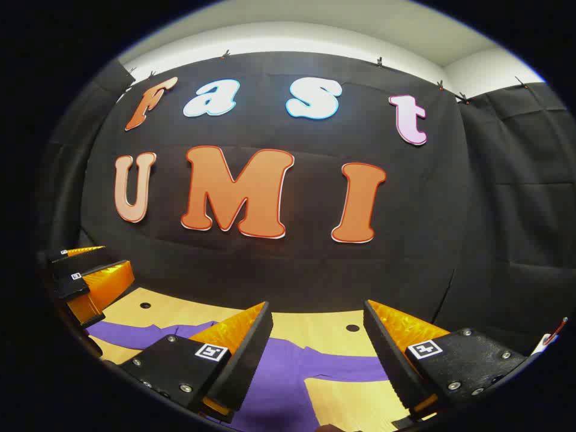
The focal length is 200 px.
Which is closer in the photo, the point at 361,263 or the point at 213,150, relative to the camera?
the point at 213,150

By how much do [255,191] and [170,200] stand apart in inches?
12.58

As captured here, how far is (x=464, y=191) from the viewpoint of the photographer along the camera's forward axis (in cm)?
58.6

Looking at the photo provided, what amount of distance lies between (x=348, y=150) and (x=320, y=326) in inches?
28.29

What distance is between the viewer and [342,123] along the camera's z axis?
1.811ft

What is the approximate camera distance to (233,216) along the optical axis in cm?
59.8

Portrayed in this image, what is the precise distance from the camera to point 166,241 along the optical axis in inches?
24.48

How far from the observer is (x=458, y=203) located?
59.5cm

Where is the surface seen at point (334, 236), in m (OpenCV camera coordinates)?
(0.154, 0.076, 0.624)

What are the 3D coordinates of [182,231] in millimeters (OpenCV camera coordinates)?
(-382, 60, 615)

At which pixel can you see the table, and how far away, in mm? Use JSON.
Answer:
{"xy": [325, 327], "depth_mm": 604}

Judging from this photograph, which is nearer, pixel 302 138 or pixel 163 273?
pixel 302 138

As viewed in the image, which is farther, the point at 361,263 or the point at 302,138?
the point at 361,263

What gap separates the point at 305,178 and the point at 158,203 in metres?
0.535

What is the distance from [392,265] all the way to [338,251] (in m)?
0.254

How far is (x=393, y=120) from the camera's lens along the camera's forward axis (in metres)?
0.552

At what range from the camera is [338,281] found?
2.212 ft

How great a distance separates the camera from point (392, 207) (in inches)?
23.90
